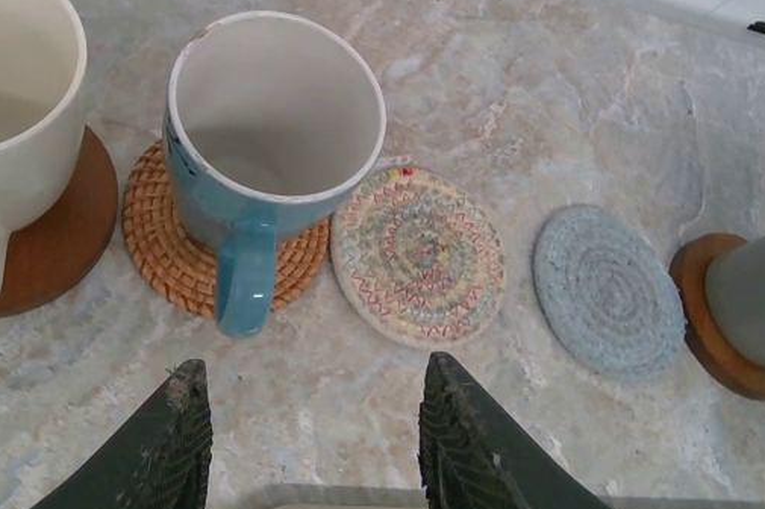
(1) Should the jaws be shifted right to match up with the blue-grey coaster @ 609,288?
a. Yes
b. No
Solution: a.
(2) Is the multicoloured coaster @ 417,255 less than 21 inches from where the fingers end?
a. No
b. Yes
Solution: b.
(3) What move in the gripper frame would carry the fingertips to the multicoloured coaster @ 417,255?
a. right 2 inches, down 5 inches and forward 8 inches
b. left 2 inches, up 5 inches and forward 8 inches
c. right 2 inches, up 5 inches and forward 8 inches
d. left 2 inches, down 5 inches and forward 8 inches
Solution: a.
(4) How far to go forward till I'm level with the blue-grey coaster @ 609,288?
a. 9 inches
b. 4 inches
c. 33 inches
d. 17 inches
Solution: a.
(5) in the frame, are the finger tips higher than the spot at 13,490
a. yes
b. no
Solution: a.
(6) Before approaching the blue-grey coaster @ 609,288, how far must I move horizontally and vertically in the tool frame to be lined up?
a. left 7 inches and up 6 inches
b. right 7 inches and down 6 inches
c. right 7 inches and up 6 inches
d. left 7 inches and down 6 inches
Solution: b.
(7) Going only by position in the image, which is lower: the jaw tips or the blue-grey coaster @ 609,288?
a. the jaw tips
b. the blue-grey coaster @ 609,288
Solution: a.
